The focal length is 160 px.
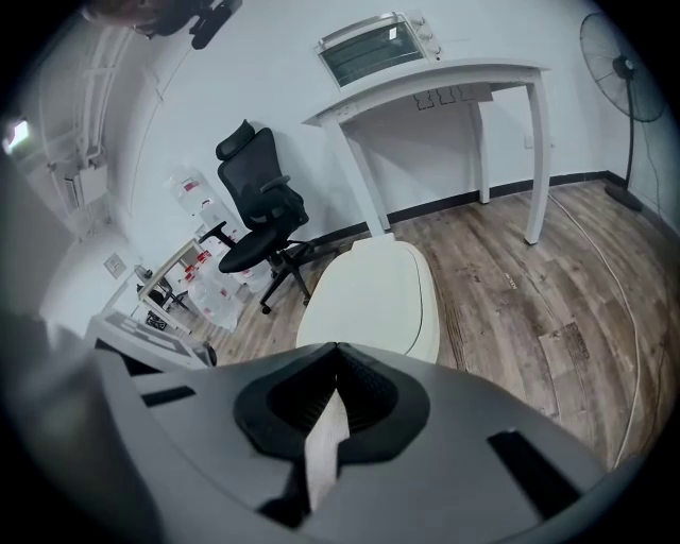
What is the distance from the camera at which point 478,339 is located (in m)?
0.426

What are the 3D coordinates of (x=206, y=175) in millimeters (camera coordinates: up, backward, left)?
(905, -1138, 1246)

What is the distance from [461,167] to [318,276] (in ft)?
4.149

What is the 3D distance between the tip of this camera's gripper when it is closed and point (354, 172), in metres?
0.558

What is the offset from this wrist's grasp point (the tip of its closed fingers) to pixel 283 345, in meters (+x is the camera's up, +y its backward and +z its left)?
(-0.358, -0.713, 0.299)

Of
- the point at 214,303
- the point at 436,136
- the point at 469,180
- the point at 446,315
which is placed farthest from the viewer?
the point at 214,303

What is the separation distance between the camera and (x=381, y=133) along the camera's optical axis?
80.4 centimetres

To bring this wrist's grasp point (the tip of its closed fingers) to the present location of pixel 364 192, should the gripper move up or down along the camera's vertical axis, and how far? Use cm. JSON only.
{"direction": "up", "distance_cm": 33.7}

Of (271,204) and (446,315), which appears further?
(271,204)

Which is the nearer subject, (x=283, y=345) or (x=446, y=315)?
(x=446, y=315)

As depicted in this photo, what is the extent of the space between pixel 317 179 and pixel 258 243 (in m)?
0.673

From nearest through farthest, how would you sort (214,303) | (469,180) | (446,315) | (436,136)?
(446,315) → (436,136) → (469,180) → (214,303)

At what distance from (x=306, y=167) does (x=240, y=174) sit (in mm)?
484

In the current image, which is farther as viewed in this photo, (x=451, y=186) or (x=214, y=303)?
(x=214, y=303)

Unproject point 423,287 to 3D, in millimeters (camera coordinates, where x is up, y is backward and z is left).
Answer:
(-24, -227, -128)

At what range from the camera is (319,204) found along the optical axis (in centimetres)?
121.2

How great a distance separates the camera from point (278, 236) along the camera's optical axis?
695 mm

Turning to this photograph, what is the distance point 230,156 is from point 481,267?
1.708 metres

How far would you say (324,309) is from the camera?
276mm

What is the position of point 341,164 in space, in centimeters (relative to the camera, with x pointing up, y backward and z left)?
(36.2, -48.5, -1.0)

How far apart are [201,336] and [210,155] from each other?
1.753 m

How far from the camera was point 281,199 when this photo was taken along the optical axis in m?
1.034

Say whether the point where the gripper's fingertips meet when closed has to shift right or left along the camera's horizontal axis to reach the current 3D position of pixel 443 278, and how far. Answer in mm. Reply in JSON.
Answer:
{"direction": "right", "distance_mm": 494}

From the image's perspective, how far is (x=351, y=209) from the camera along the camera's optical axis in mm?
1201

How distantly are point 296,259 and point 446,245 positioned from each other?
3.164 ft

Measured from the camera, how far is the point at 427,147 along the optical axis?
0.799 m

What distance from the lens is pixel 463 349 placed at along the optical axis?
1.426 feet
